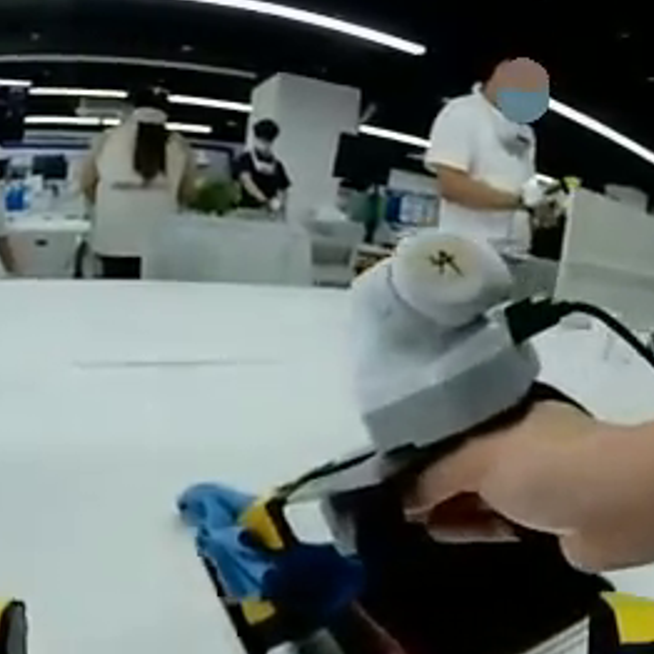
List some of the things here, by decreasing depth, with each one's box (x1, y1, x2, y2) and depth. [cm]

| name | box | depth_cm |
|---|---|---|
| computer monitor | [30, 155, 70, 180] | 535.5 |
| computer monitor | [334, 135, 402, 190] | 429.7 |

